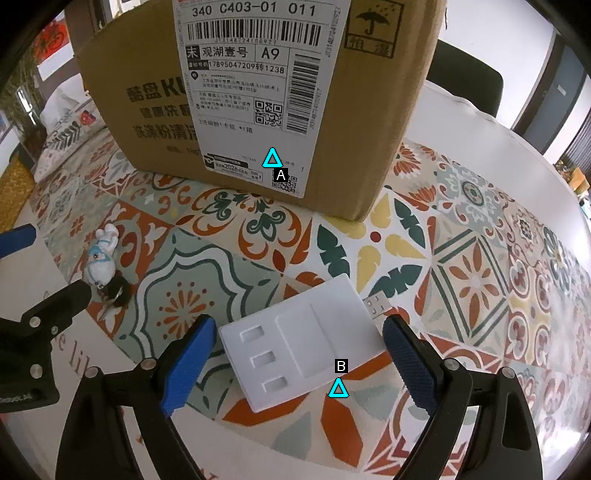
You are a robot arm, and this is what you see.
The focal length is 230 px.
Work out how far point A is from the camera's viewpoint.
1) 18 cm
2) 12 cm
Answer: 2) 12 cm
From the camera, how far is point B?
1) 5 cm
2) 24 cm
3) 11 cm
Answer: 3) 11 cm
